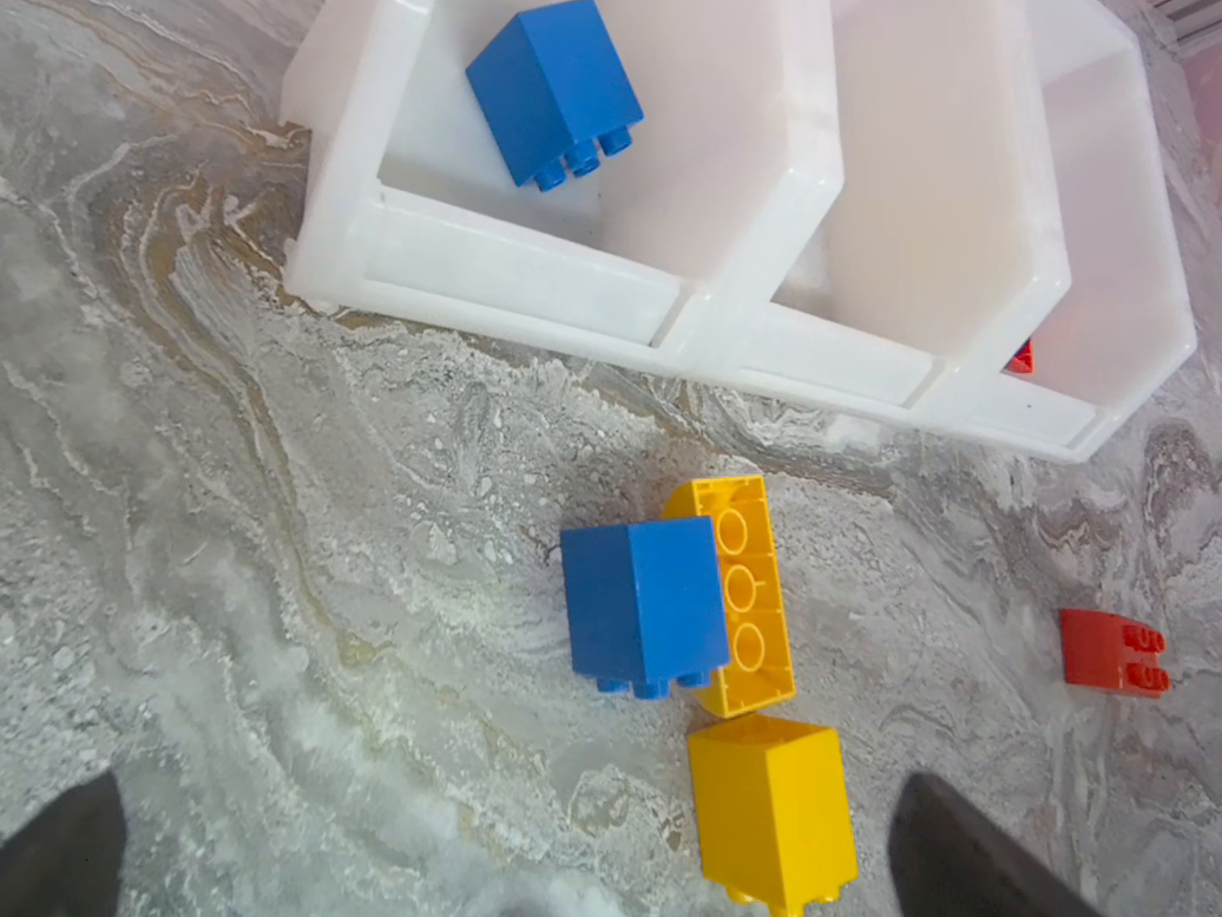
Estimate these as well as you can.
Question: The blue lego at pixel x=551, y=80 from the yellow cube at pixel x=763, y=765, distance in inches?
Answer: 7.5in

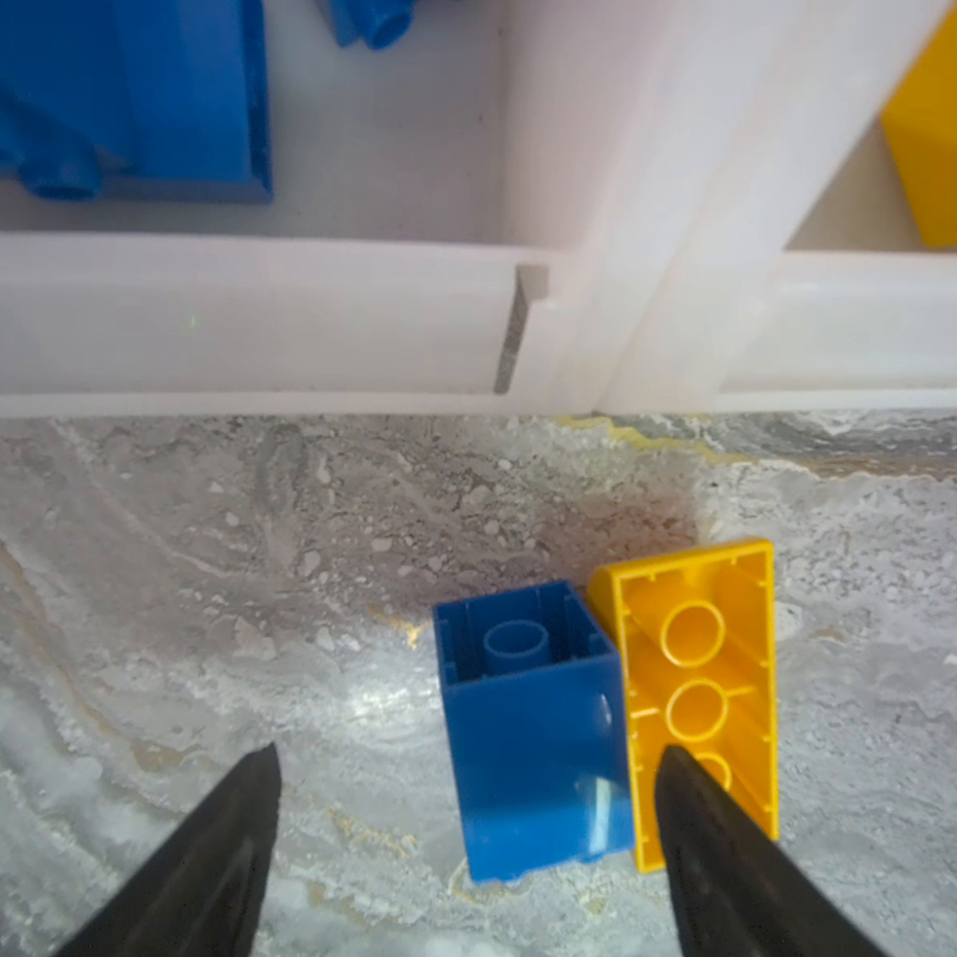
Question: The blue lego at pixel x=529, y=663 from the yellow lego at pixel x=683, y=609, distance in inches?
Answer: 1.3in

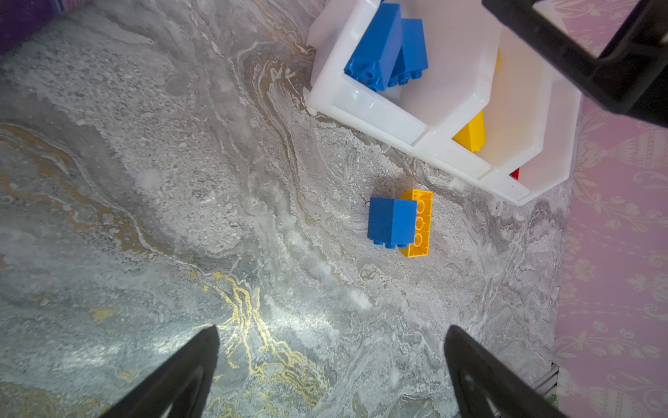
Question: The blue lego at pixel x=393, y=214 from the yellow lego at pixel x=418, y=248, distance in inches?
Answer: 2.5in

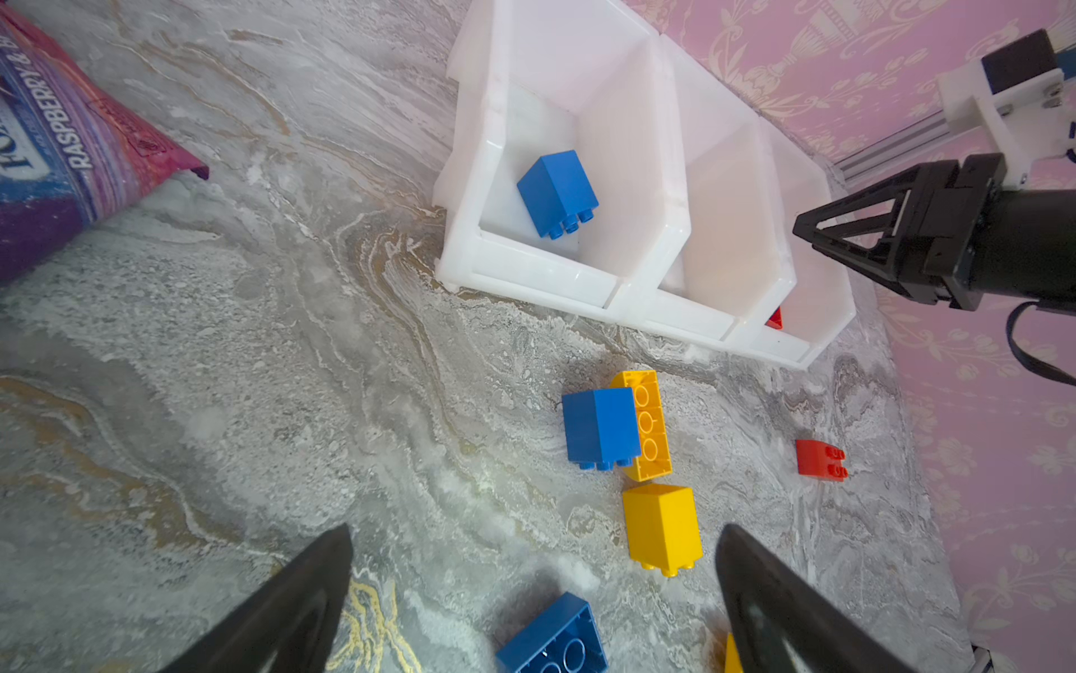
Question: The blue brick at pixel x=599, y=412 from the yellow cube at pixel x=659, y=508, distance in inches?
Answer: 2.6in

